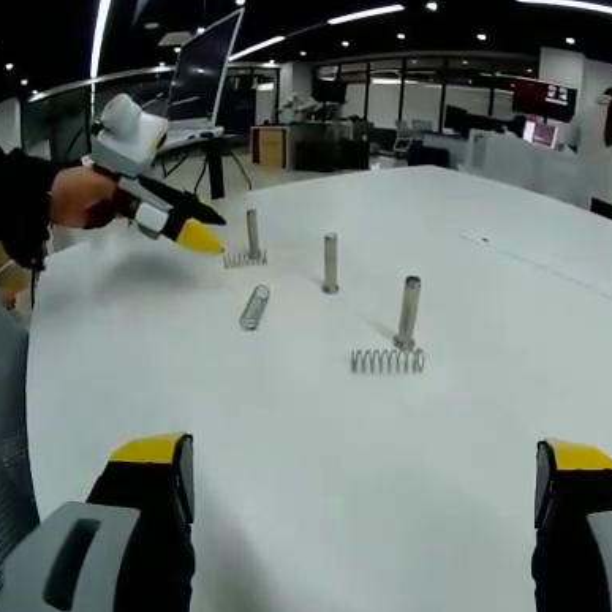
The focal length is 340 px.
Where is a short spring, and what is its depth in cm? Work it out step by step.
Pixel: (367, 361)
Edge pixels: (351, 362), (424, 362)
Apparent size = 424 - 351 = 73 px
Physical size: about 5.4 cm
Depth = focal length * physical size / apparent size = 340 * 5.4 / 73 = 25.2 cm
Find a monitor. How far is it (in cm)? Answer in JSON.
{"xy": [198, 78], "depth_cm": 52.2}
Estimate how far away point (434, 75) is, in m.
5.215
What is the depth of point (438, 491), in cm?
15.4
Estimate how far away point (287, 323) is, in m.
0.281
